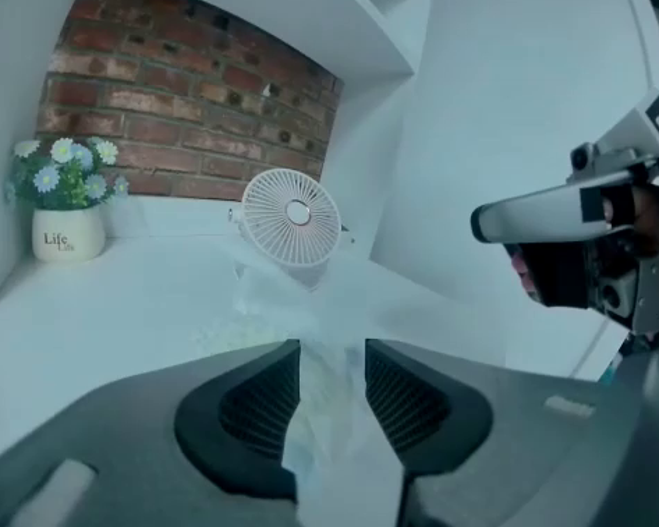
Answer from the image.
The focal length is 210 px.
**Work out how much farther pixel column 247, row 53 lies from the camera than pixel column 507, row 227 does. I need it in millimetres. Tell me briefly.**
260 mm more distance.

**Any idea how far pixel column 229, row 193 is from pixel column 523, row 156 (millimetres)? Tell me briefly.**
Estimated: 904 mm.

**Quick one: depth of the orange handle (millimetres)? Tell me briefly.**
I can't spot any orange handle.

**Locate a fan with one point.**
column 291, row 218

